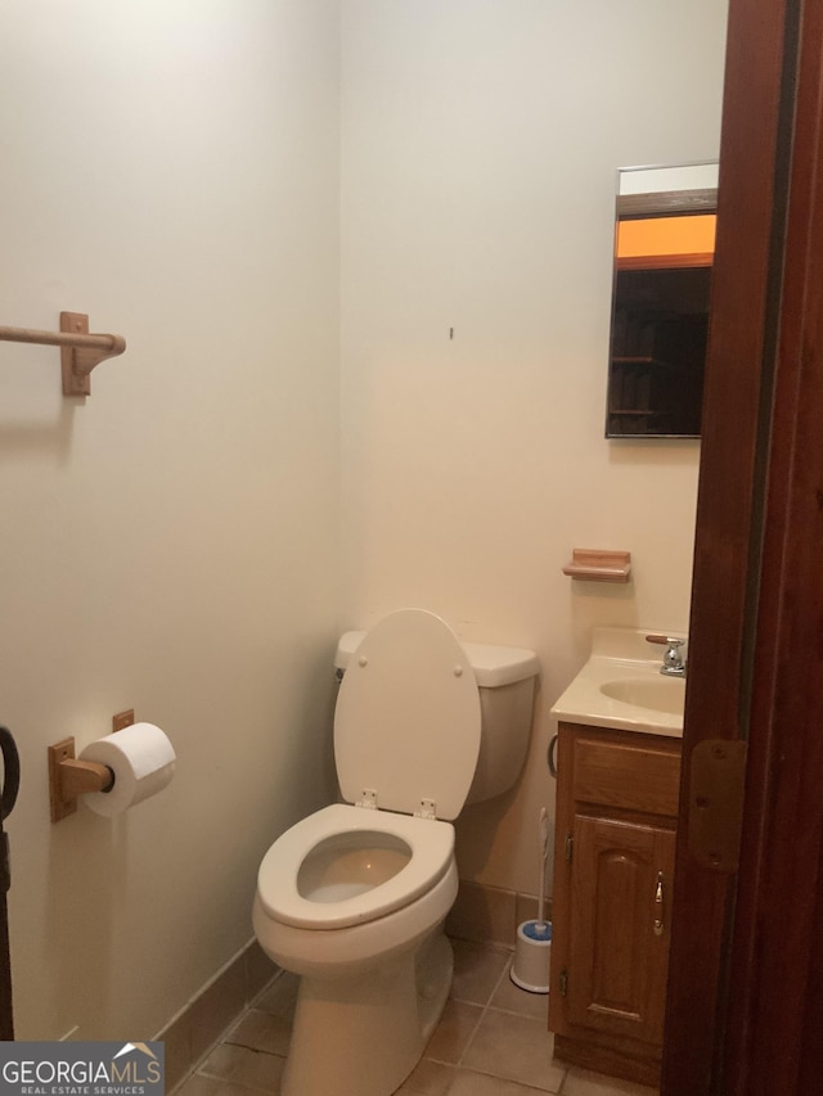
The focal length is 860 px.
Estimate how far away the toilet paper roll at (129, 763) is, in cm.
144.9
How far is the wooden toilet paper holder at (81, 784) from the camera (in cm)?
142.6
